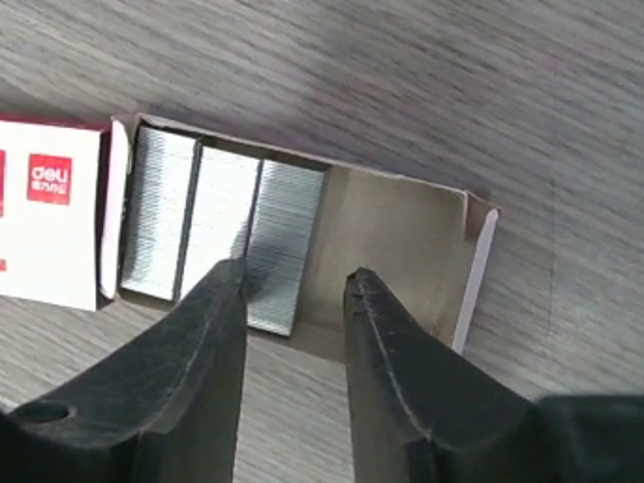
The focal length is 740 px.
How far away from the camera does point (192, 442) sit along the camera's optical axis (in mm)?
83

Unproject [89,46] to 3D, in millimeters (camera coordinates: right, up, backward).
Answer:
(-49, 41, -150)

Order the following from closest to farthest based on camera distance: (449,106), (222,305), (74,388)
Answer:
1. (74,388)
2. (222,305)
3. (449,106)

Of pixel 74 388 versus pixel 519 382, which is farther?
pixel 519 382

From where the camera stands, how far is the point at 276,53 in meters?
0.143

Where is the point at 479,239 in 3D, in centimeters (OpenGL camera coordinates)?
(3.1, 0.1, -14.6)

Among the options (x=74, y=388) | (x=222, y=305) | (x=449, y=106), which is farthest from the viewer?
(x=449, y=106)

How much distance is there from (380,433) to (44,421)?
0.035m

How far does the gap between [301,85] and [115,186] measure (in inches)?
1.68

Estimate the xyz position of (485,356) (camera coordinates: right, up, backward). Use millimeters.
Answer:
(34, -23, -155)

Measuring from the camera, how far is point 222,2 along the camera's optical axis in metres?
0.142

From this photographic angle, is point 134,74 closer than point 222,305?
No

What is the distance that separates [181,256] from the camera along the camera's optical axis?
155mm

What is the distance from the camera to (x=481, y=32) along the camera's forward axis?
0.443ft

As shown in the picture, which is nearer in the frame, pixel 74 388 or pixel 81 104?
pixel 74 388

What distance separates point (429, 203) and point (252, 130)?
0.127 feet

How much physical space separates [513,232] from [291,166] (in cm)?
4.6

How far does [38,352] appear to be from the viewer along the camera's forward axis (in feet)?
0.579

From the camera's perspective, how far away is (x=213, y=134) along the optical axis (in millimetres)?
150

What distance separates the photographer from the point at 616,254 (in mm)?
143

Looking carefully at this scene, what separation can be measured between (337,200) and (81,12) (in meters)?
0.066

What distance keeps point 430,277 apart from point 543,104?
4.0cm

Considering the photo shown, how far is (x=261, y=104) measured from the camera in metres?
0.147
